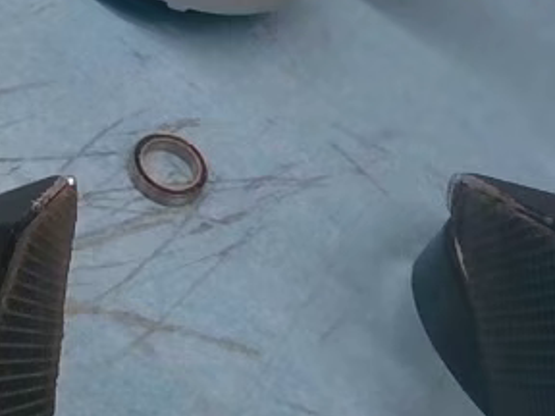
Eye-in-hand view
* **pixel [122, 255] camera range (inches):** 6.7
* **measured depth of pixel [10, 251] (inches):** 3.1
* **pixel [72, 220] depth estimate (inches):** 4.2
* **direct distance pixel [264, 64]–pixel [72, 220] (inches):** 5.3
